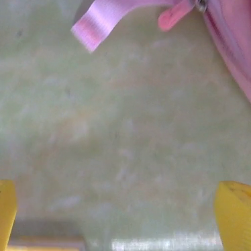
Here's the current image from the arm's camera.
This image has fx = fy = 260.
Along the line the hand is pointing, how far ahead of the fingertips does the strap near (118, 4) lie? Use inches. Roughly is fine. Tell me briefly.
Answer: Approximately 5 inches.
